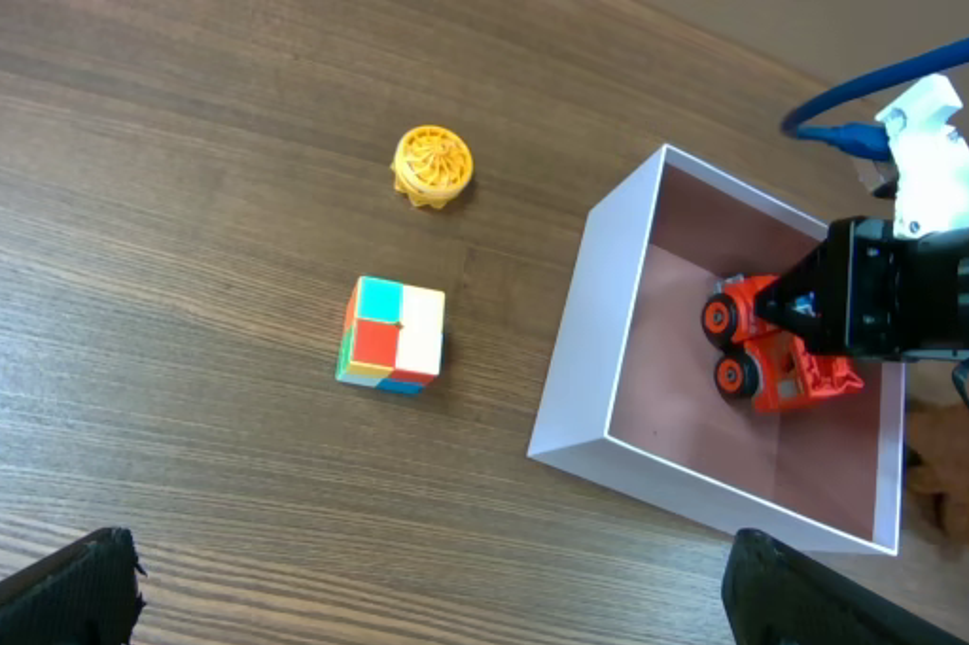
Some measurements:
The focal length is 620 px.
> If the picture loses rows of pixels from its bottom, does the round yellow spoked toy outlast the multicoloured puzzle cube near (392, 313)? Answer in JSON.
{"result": "yes"}
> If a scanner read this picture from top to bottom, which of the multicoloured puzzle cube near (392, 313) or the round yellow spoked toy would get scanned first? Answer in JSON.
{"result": "the round yellow spoked toy"}
